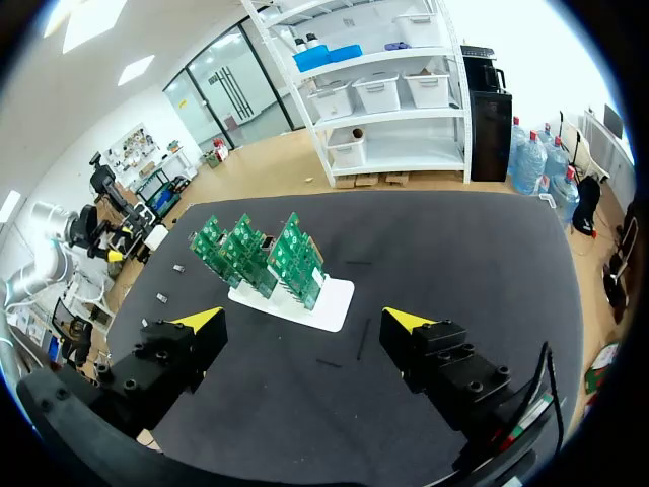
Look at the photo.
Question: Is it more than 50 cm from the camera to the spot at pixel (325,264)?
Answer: no

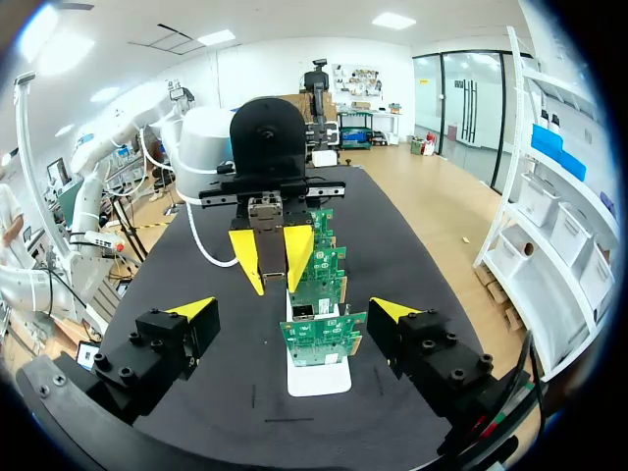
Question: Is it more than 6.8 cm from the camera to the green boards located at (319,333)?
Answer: yes

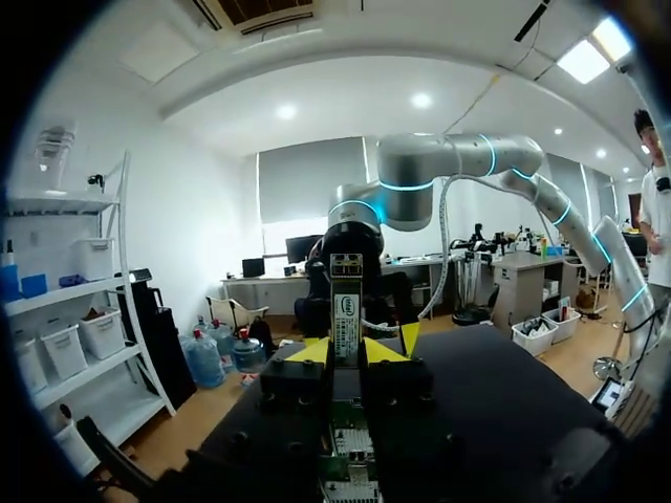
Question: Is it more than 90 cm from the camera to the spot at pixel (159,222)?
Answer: yes

